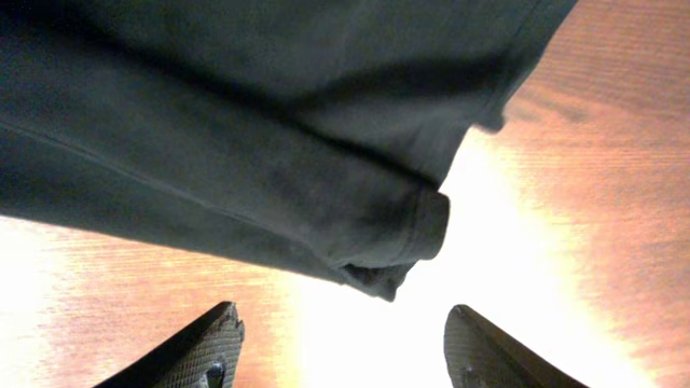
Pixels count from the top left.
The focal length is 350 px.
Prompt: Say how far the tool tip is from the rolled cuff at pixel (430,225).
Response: 11 centimetres

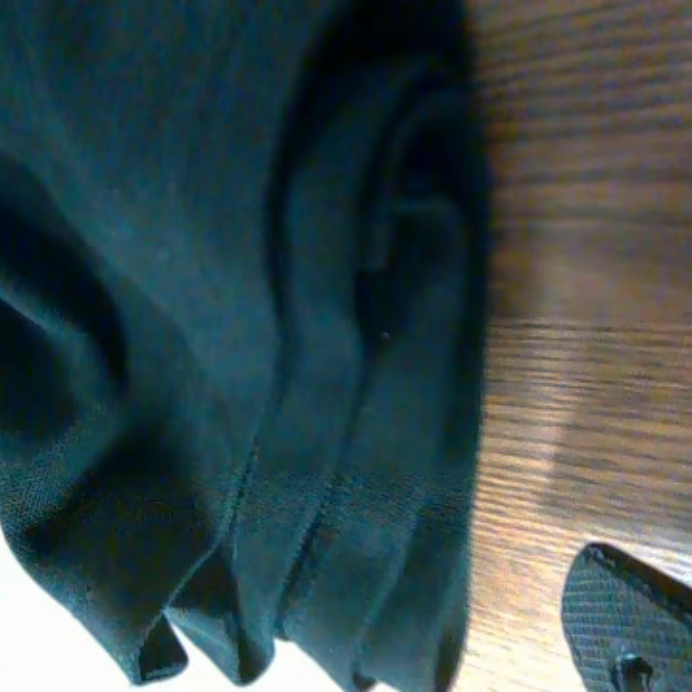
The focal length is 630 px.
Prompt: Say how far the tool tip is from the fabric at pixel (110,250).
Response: 7 centimetres

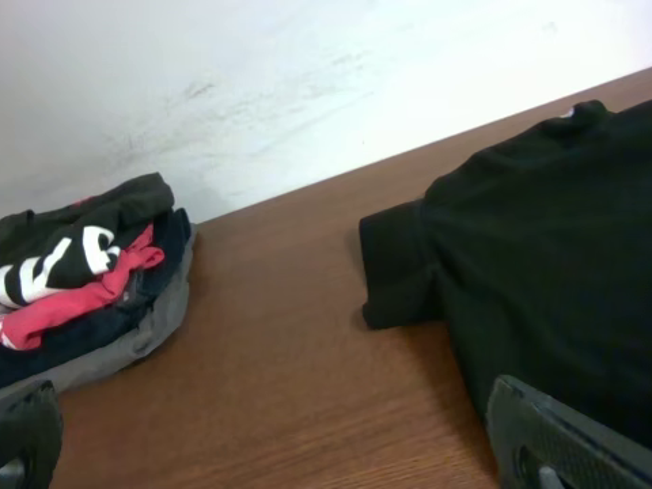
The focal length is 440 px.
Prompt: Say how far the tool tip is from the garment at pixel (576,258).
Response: 33 centimetres

